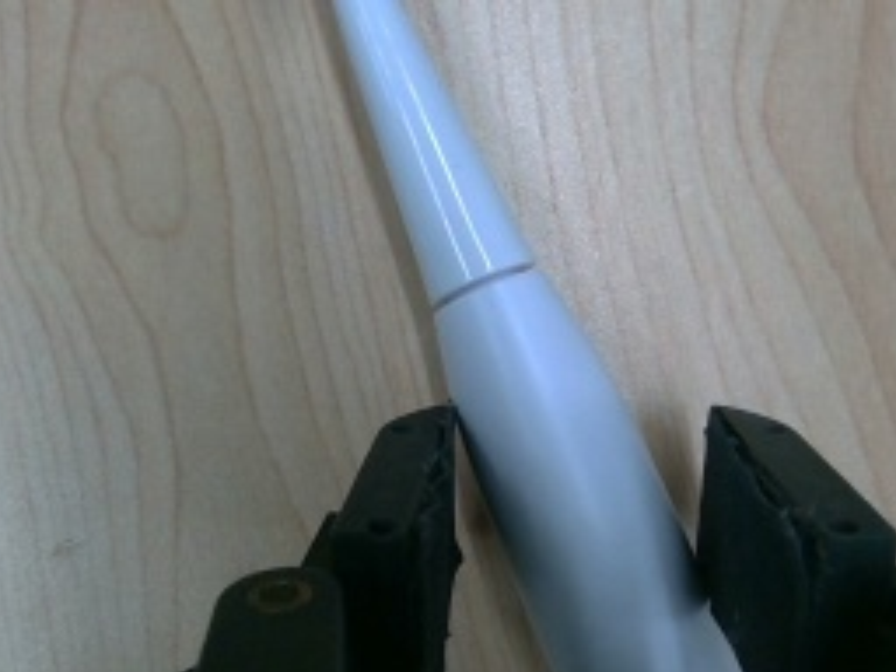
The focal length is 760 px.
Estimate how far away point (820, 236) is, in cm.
12.1
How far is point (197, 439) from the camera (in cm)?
11.6
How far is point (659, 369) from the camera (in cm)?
12.0
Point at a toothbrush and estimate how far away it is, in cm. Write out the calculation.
Position in the image: (638, 656)
Edge pixels: (472, 458), (621, 397)
Span in the image = √((621 − 472)² + (458 − 397)²) = 161 px
Physical span ≈ 2.0 cm
Depth = focal length × physical span / span in the image = 760 × 2.0 / 161 = 9.4 cm
